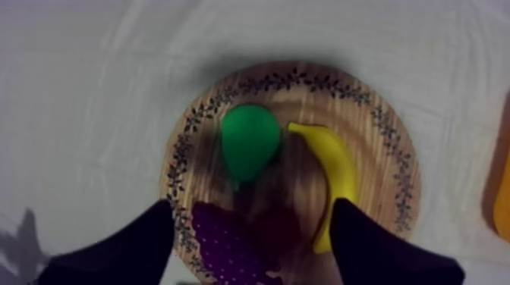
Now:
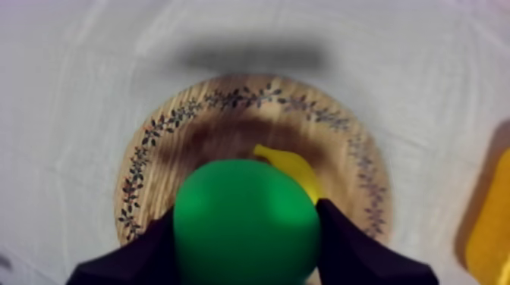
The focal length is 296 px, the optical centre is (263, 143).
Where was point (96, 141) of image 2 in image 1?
[140, 134]
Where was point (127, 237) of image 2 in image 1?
[174, 219]
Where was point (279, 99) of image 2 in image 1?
[306, 81]
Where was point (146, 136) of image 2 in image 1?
[187, 123]
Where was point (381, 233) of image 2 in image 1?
[411, 197]
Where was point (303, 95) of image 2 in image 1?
[327, 76]
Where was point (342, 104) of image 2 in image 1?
[362, 81]
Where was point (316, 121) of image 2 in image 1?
[341, 98]
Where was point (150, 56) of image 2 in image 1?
[186, 54]
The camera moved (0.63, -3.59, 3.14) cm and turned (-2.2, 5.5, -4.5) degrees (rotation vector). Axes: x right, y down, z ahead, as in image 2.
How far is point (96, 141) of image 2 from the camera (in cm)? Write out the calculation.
In image 1: (140, 134)
Lens distortion: too large to triangulate
Depth by eye: about 30.7 cm
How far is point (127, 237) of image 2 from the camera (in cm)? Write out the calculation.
In image 1: (174, 219)
Lens distortion: too large to triangulate
Depth by eye: about 30.4 cm
